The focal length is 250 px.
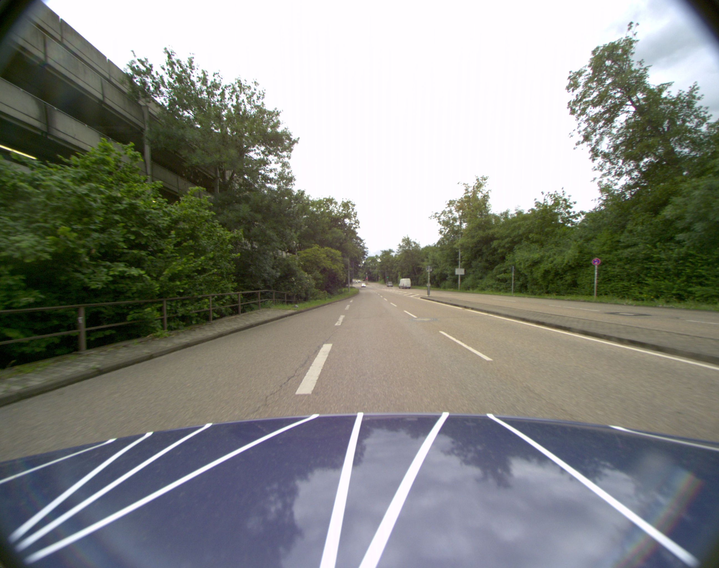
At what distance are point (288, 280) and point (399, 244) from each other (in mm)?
54970

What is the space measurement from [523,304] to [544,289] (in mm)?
8627

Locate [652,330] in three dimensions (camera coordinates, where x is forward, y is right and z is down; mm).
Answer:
(7455, 8600, 1296)

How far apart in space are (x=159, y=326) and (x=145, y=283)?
129 centimetres

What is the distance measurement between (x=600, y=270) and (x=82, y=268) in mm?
23865

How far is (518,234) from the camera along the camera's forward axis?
26870mm

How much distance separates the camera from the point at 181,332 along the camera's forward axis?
7782 millimetres

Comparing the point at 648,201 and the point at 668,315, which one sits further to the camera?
the point at 648,201

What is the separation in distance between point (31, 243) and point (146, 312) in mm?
2573

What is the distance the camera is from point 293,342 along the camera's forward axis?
24.5 feet

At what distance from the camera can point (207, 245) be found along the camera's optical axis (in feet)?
34.7

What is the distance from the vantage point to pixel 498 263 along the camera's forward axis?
1251 inches

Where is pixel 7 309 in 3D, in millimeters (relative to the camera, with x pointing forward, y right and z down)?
(4420, -6189, 405)

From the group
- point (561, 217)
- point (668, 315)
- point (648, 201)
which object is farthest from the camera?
point (561, 217)

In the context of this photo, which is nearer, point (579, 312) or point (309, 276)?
point (579, 312)

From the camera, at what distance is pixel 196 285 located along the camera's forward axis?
8087 millimetres

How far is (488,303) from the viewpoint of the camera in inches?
672

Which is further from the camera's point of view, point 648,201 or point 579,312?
point 648,201

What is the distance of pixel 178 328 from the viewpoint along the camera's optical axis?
7.79 m

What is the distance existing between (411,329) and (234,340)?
5766mm

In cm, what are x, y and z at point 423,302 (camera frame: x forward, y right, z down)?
(1962, 490, 121)

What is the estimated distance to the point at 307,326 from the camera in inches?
403

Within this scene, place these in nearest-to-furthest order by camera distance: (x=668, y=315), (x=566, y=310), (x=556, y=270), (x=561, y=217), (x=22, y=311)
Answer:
1. (x=22, y=311)
2. (x=668, y=315)
3. (x=566, y=310)
4. (x=556, y=270)
5. (x=561, y=217)
